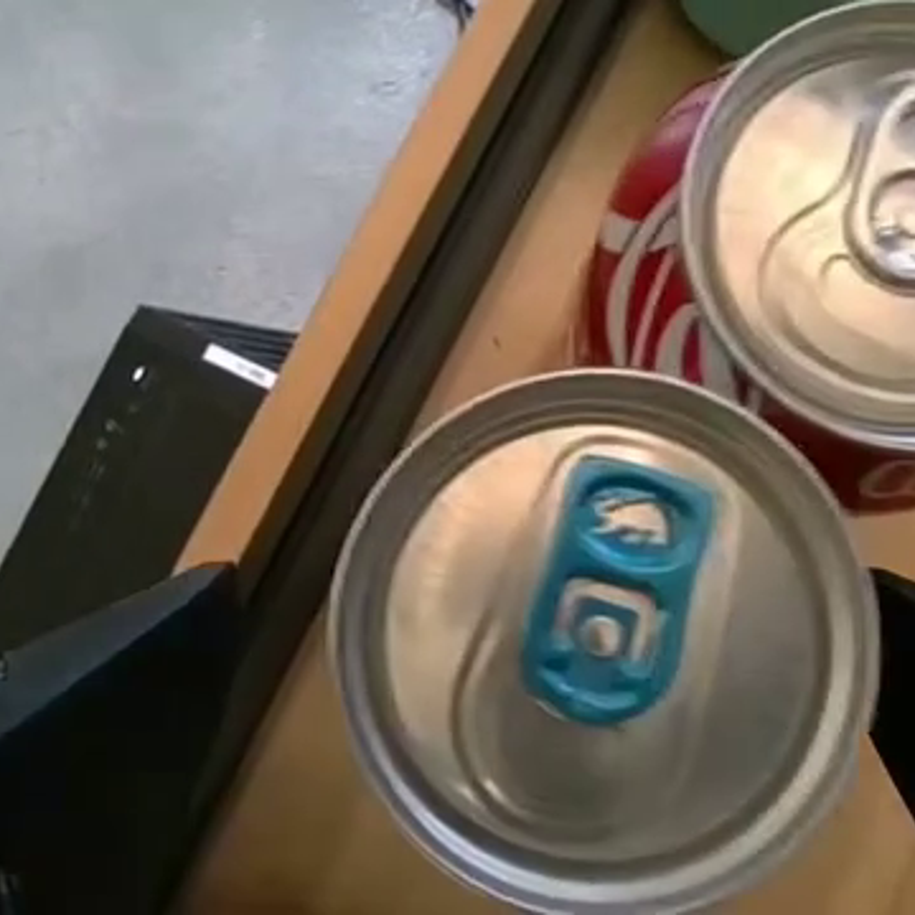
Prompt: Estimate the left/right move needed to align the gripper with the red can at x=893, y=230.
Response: Right 4 cm

